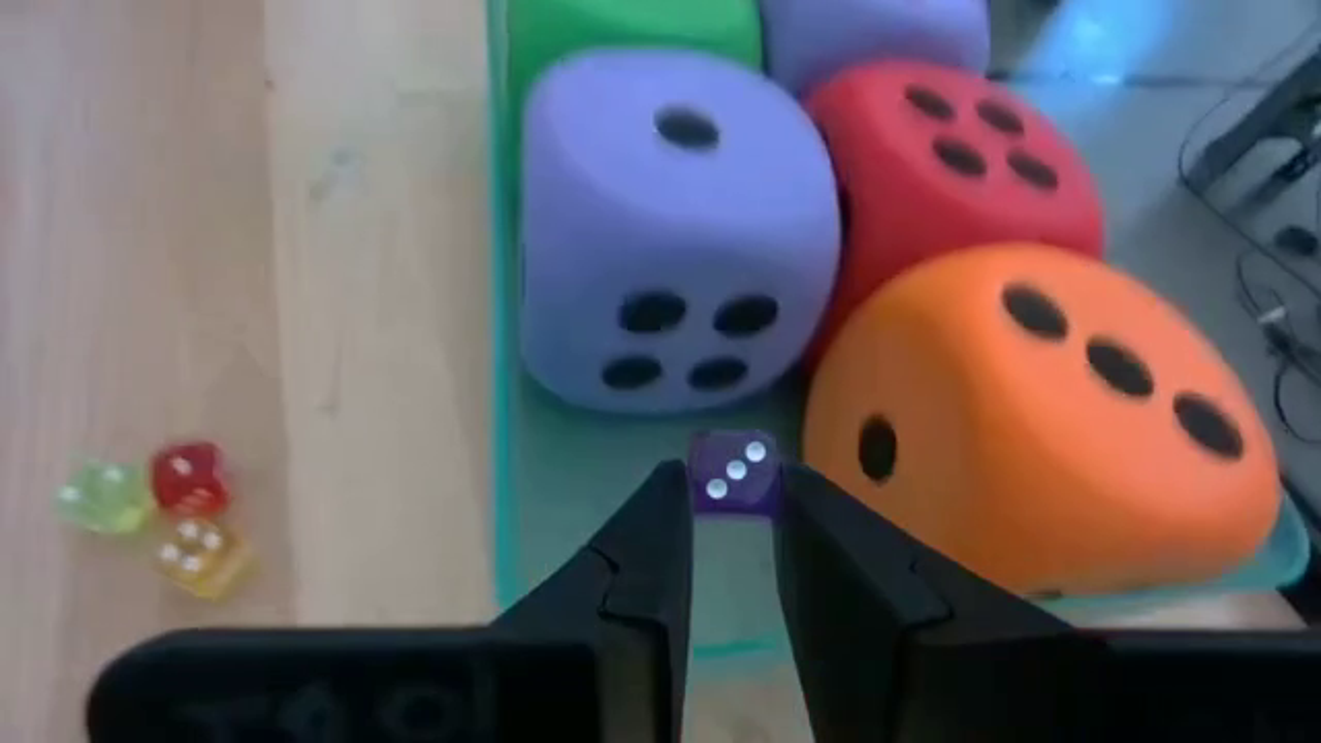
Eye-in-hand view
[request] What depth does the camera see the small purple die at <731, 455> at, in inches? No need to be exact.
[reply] roughly 4 in
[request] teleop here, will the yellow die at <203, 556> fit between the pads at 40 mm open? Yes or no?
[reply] yes
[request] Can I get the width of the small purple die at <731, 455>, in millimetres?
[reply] roughly 14 mm
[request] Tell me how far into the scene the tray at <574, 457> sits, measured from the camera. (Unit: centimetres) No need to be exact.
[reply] roughly 20 cm
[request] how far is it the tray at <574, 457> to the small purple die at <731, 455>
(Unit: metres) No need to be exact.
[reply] roughly 0.11 m
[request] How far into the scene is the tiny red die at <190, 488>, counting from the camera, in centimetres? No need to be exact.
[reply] roughly 16 cm
